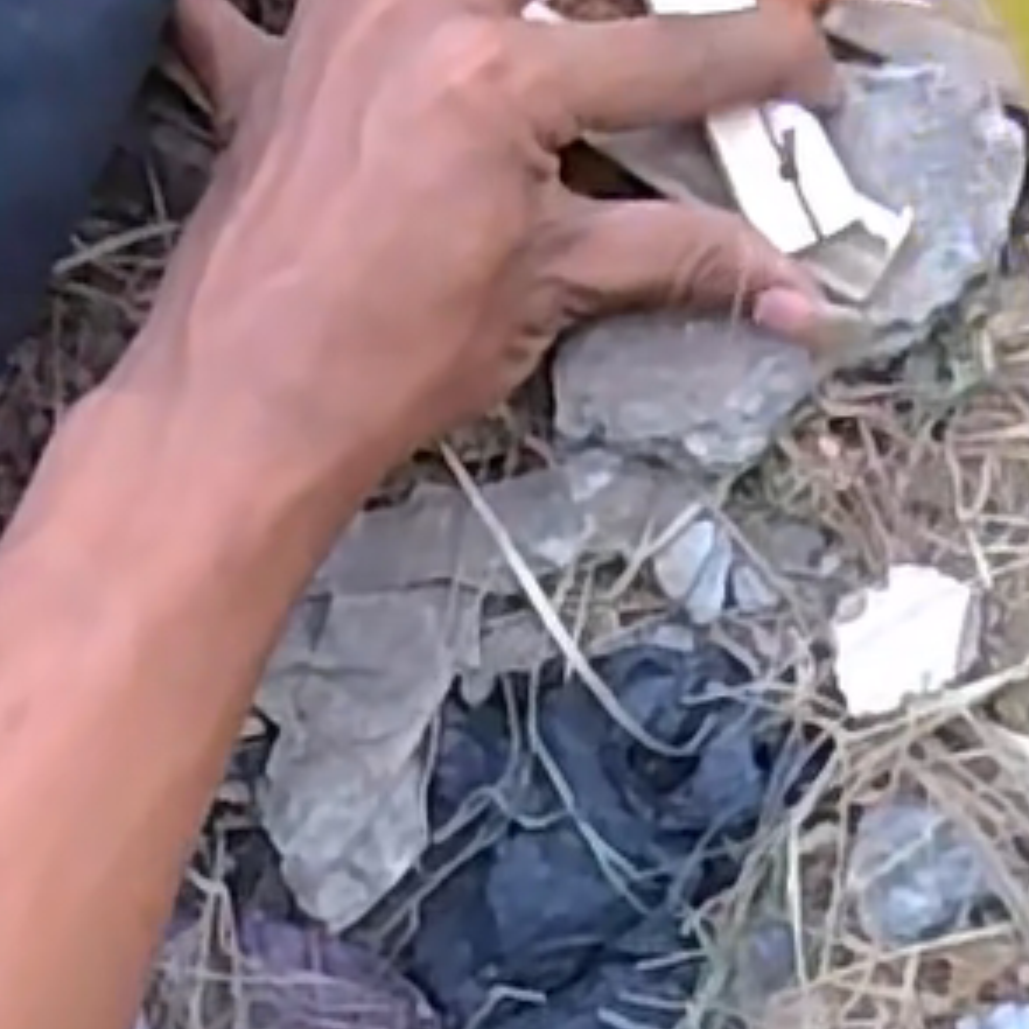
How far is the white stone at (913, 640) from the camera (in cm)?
39.7
